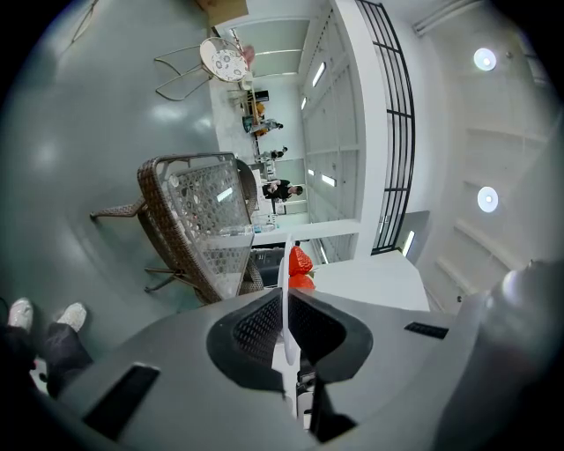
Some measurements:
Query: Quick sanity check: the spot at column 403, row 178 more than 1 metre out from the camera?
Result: yes
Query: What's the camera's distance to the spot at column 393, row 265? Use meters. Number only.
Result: 2.39
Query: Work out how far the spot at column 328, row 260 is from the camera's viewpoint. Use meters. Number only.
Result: 4.74
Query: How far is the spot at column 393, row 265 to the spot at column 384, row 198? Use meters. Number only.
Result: 1.50
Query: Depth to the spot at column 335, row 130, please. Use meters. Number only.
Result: 2.93
